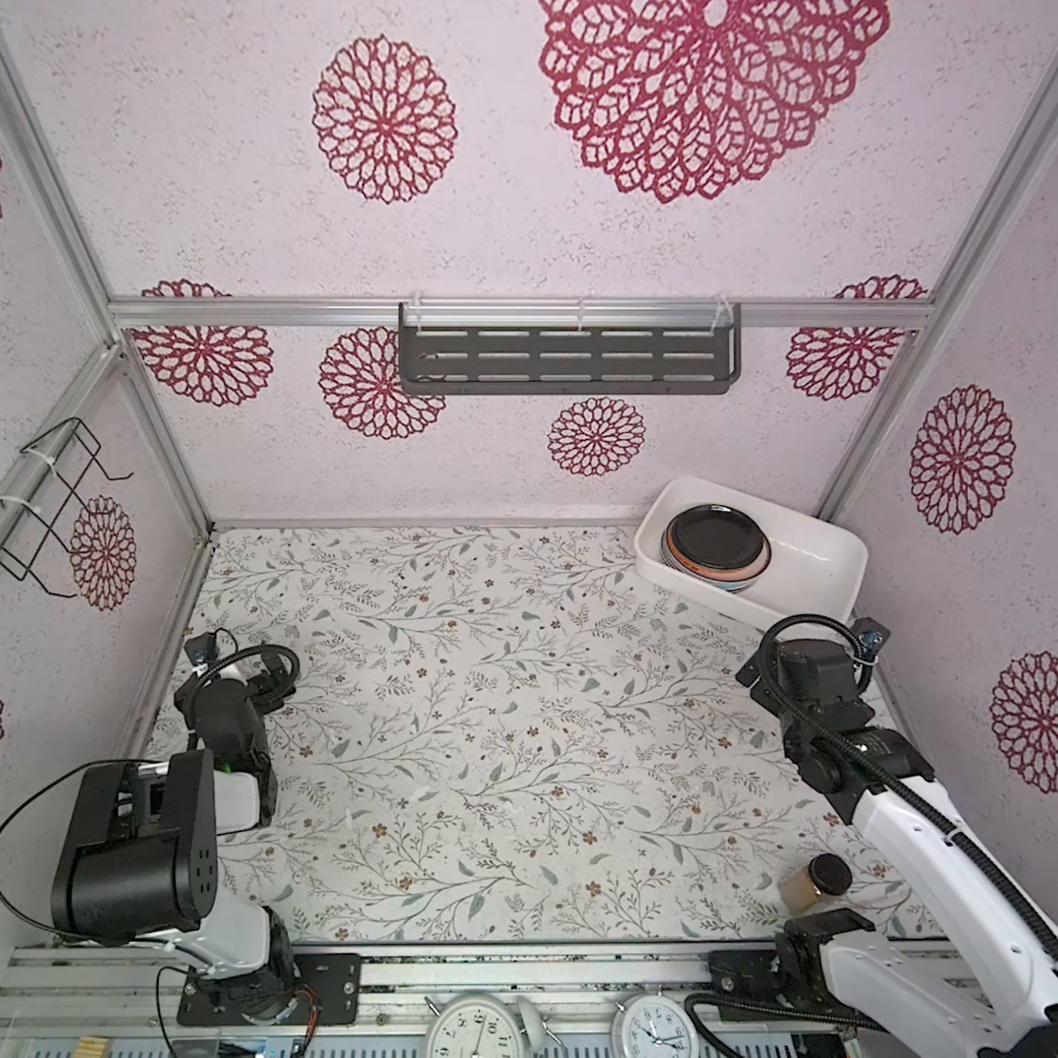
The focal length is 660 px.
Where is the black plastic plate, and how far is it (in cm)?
(716, 535), 113.9 cm
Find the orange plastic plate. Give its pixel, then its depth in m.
(763, 557), 1.119 m
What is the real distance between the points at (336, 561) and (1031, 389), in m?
1.044
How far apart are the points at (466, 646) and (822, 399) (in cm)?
72.5
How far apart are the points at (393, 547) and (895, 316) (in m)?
0.871
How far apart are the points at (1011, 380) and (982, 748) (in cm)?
49.2
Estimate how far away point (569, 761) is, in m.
0.941
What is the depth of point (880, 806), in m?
0.531
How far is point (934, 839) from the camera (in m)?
0.500
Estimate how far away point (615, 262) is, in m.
0.917
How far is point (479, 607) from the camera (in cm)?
111.9
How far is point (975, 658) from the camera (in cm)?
92.0
